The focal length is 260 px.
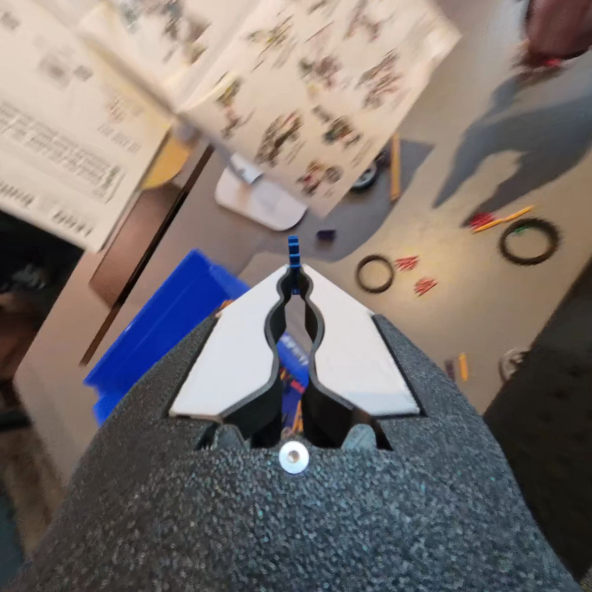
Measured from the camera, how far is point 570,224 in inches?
9.35

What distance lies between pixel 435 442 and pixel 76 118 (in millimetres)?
296

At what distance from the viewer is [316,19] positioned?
191 mm

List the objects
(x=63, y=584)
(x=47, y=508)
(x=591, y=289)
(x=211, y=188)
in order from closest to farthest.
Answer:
(x=63, y=584), (x=591, y=289), (x=211, y=188), (x=47, y=508)

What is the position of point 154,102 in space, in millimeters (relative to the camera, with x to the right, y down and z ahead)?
(-114, -157, 207)

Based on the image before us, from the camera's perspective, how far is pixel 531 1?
0.201m

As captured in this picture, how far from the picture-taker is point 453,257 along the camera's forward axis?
0.888 ft

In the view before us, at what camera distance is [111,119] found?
0.202 m

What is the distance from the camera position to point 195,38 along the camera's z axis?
190 mm

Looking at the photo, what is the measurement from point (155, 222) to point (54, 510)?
2080 mm

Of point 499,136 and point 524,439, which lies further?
point 499,136

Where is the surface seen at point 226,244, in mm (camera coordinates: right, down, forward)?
(-105, -79, 390)

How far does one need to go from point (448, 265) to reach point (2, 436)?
2.924m

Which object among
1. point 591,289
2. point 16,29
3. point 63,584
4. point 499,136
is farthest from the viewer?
point 499,136

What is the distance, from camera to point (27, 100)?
18.7 cm

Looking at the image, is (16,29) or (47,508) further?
(47,508)

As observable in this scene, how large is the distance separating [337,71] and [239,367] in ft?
0.781

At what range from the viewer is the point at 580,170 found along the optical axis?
0.791ft

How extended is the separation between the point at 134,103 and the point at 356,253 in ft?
0.826

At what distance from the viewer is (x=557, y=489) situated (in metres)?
0.196

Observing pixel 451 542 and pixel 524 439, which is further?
pixel 524 439

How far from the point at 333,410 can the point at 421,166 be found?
1.068 ft

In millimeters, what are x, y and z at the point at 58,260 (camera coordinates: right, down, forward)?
(-1638, -249, 1775)
